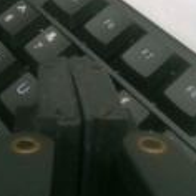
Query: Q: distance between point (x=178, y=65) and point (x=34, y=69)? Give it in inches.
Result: Best guess: 2.0 inches.
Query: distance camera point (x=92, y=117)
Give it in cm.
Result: Around 7.6 centimeters.
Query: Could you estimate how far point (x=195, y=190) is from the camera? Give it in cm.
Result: Roughly 6.1 centimeters from the viewpoint.
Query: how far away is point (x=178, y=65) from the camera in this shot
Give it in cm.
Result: Close to 12.8 centimeters.
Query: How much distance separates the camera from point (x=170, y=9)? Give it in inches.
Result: It's 6.5 inches away.
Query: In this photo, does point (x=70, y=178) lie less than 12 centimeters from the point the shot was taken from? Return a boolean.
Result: true
